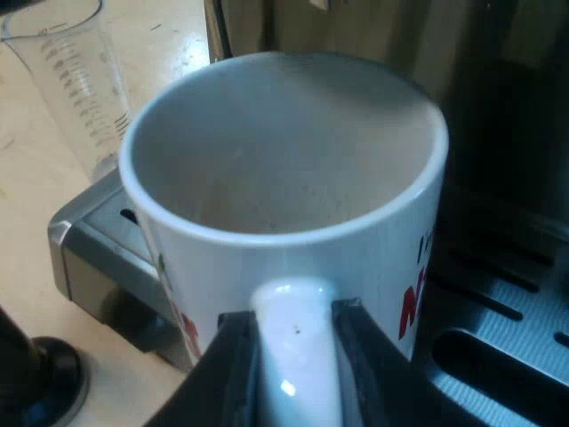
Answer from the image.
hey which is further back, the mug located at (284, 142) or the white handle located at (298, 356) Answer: The mug
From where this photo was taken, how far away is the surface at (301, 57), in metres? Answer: Roughly 0.16m
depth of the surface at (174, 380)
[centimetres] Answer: Roughly 26cm
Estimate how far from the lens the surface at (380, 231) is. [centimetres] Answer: Roughly 12cm
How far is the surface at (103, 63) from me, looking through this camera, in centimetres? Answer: Roughly 29cm
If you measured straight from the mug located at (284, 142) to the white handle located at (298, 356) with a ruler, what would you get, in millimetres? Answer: Roughly 94mm
